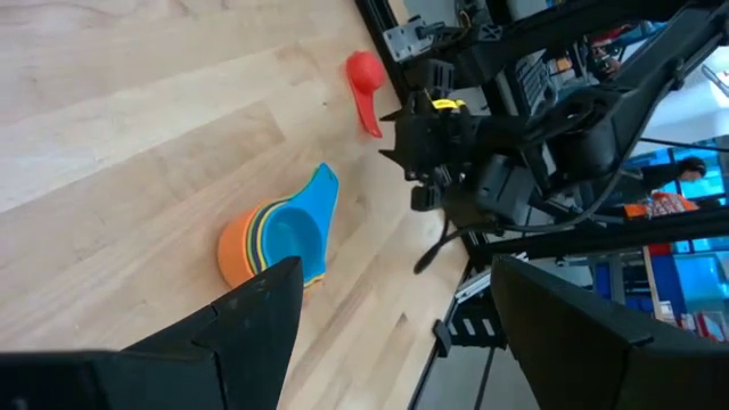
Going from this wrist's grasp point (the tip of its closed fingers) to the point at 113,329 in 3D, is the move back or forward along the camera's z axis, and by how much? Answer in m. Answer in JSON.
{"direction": "forward", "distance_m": 0.140}

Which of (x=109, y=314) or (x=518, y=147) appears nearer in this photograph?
(x=109, y=314)

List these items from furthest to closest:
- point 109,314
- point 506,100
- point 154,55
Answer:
point 506,100 → point 154,55 → point 109,314

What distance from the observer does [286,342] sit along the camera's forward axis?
87 mm

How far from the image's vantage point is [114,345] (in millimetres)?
248

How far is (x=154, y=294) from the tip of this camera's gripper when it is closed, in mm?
240

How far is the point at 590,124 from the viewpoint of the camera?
31.2 centimetres

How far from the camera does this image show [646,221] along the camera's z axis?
557 mm

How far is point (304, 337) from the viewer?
0.375 meters

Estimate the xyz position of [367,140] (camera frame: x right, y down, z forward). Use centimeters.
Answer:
(0.0, -9.7, 53.0)

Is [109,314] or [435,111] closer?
[109,314]

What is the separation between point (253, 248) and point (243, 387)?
0.750 ft

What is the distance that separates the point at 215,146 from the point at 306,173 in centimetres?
11.2

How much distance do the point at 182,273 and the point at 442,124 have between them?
29.5 cm

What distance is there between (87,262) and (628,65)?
473 mm

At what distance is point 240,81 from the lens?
37.4 cm

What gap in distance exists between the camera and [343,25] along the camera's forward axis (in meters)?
0.539

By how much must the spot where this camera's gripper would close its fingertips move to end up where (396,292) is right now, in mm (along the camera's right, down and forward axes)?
(31, 98, 407)

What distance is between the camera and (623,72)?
0.337m

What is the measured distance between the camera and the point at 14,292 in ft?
0.707

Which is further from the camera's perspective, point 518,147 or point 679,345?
point 518,147

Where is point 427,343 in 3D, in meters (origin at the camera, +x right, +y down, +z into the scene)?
(0.090, 0.202, 0.552)

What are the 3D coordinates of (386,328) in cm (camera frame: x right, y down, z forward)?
(2.5, 15.7, 48.2)

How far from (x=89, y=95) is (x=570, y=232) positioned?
2.162 ft

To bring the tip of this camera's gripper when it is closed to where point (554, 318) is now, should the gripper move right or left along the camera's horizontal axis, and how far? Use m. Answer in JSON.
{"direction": "right", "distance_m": 0.029}

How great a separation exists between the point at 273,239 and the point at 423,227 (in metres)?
0.345

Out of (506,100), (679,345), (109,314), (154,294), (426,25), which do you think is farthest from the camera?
(506,100)
